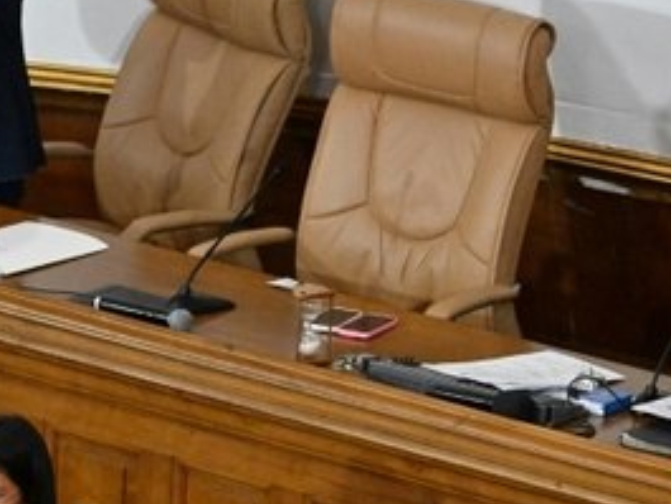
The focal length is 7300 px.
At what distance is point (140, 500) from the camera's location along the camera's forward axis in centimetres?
1200

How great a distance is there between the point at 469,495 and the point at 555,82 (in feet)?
14.4

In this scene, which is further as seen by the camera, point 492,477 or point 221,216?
point 221,216

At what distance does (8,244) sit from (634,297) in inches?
114

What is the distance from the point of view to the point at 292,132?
16.2 m

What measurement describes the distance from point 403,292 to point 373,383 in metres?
3.33

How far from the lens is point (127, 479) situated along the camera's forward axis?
473 inches

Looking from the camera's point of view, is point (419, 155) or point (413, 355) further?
point (419, 155)

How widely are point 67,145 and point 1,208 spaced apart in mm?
2436

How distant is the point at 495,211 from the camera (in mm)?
14632

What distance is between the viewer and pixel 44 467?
10.1m

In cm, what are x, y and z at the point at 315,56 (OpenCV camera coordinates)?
(-4, -43, 1617)

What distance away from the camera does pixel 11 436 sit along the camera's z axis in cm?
1007

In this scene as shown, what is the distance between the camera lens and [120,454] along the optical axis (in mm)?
12034

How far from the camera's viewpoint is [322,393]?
11539 mm

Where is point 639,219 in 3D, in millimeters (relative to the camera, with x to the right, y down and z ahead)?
(646, -70, 15528)

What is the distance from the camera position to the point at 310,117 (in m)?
16.1

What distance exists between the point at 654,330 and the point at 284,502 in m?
4.05

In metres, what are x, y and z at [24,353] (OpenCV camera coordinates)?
(-0.52, 0.17, 12.15)

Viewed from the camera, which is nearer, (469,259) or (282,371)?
(282,371)

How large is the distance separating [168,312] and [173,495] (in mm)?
399
